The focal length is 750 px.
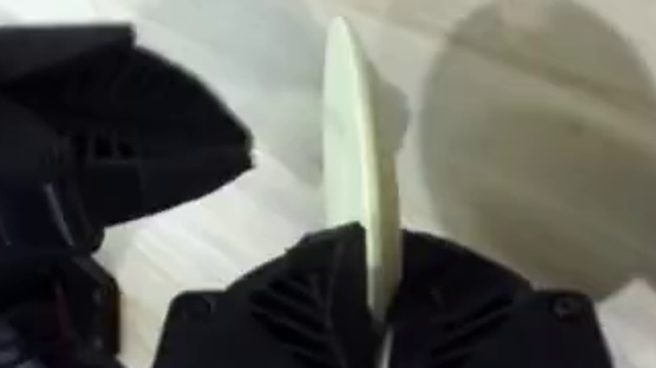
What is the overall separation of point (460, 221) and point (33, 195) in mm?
159

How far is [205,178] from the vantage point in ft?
0.833

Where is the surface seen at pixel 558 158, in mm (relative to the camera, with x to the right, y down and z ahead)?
(82, -9, 260)

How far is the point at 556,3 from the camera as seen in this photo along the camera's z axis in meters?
0.245

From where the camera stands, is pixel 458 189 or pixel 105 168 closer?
pixel 105 168

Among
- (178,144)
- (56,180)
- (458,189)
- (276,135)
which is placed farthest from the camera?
(276,135)

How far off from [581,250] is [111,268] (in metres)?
0.368

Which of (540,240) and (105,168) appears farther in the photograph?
(540,240)

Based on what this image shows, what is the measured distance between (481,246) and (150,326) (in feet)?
0.969

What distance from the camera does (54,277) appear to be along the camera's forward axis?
0.577 metres

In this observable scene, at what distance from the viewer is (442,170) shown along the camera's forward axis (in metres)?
0.300

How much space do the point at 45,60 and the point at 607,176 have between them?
0.640 ft

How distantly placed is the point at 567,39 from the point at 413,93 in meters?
0.072

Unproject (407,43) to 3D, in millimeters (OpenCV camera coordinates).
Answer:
(32, -55, 295)

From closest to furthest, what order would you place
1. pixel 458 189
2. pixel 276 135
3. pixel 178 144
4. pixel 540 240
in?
pixel 178 144
pixel 540 240
pixel 458 189
pixel 276 135

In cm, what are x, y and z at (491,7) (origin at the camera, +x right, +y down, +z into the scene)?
(5.8, -6.3, 26.3)

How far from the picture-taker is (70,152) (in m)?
0.227

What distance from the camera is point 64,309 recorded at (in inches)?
22.71

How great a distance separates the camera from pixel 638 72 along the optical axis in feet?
0.757

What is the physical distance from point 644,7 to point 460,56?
72 millimetres

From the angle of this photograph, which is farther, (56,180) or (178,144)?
(178,144)

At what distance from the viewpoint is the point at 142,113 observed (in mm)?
253

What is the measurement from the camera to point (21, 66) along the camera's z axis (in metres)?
0.259
